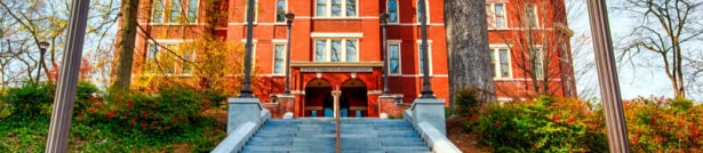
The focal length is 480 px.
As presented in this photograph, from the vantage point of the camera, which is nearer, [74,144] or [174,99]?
[74,144]

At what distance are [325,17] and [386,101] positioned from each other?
7529mm

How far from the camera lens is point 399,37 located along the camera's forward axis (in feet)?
87.7

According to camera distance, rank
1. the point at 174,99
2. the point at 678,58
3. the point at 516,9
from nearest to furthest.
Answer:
the point at 174,99 → the point at 678,58 → the point at 516,9

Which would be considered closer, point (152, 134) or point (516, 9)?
point (152, 134)

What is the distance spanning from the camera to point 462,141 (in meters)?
9.30

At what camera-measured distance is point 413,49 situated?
2657cm

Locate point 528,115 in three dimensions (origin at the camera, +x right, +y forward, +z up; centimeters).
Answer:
(299, 838, -66)

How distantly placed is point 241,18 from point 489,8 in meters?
13.7

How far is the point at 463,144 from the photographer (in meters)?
9.09

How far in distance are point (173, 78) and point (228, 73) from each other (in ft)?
14.3

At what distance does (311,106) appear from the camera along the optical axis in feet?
85.9

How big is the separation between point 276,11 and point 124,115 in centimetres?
1793

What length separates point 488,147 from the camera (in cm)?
870

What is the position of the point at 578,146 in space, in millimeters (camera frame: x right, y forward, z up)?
(3555, 7835, -1098)

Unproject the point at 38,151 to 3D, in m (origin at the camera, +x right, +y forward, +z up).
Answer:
(-5.10, 7.44, -1.22)

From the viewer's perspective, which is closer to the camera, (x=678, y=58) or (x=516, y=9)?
(x=678, y=58)

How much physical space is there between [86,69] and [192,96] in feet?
67.6

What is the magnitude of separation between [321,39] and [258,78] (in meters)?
3.91

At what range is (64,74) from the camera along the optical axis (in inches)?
99.8

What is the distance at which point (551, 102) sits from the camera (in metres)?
8.84

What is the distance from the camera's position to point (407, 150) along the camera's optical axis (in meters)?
8.66

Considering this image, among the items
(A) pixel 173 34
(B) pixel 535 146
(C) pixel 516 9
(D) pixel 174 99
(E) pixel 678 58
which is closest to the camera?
(B) pixel 535 146
